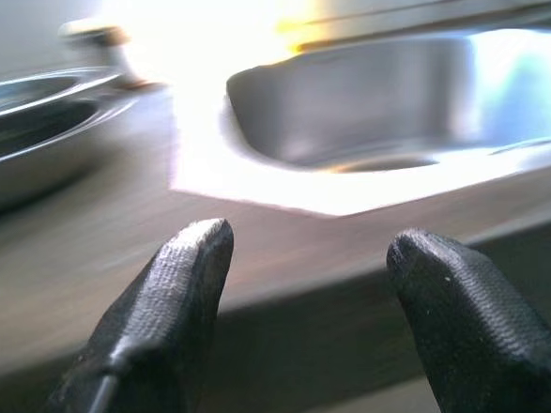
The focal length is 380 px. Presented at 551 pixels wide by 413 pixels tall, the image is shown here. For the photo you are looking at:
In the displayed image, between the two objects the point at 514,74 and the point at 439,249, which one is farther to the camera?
the point at 514,74

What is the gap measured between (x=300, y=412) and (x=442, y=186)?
0.373ft

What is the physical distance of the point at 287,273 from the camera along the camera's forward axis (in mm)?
131

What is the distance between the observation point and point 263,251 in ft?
0.474

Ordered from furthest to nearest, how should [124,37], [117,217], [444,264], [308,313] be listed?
[124,37] > [117,217] > [308,313] > [444,264]

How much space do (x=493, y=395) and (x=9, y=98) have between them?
0.382 m

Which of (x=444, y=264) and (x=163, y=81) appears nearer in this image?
(x=444, y=264)

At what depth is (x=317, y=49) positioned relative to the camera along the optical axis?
1.937ft

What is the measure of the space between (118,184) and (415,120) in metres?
0.529

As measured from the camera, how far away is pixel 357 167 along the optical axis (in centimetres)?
63.2

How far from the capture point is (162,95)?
44.8 centimetres

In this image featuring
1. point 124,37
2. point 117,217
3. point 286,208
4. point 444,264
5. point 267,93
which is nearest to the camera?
point 444,264

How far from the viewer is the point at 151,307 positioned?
6.4 cm

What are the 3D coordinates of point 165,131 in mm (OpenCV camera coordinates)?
(-89, -61, 313)

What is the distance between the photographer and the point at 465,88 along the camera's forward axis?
1.874ft

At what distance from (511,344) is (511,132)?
580 millimetres

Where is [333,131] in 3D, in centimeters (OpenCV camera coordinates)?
(9.8, -12.5, 63.6)

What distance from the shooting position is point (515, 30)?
51.5cm

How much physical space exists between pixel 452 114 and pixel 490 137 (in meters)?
0.067

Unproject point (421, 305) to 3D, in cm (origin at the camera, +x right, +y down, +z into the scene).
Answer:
(3.3, 2.2, 8.5)

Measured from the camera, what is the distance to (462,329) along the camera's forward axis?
67 mm

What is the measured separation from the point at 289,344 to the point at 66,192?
0.169 meters
